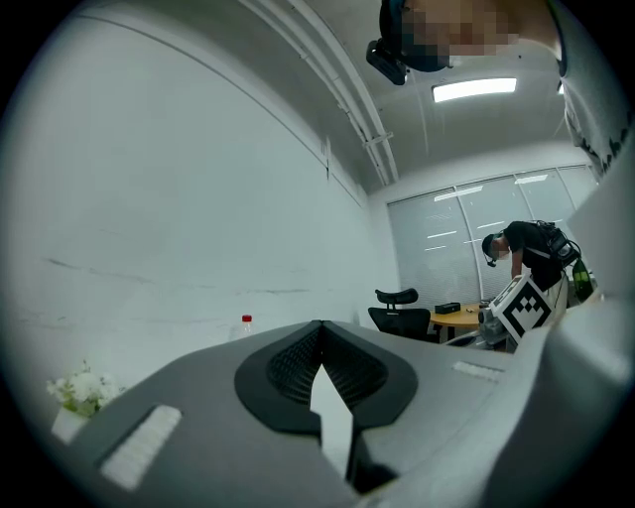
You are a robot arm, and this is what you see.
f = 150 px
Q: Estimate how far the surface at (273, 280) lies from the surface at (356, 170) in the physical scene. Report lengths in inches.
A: 89.1 in
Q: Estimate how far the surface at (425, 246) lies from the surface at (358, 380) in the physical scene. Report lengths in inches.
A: 87.9 in
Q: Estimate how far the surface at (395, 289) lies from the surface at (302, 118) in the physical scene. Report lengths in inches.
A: 88.1 in
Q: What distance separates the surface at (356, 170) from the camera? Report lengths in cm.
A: 217.6 cm
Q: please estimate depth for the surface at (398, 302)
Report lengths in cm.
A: 100.9 cm
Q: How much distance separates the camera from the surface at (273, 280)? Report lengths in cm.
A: 62.9 cm
